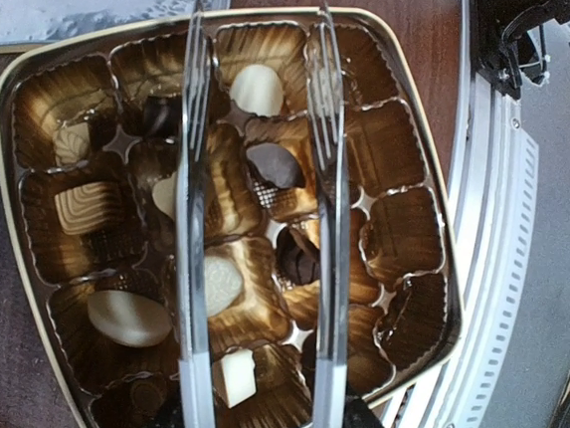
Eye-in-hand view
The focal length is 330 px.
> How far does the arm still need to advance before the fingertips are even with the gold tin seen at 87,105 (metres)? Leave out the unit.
0.077
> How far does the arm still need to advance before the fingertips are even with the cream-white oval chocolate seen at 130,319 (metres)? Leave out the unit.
0.040
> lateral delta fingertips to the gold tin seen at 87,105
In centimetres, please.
left: 8.0
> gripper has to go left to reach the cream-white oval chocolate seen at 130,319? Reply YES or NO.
YES
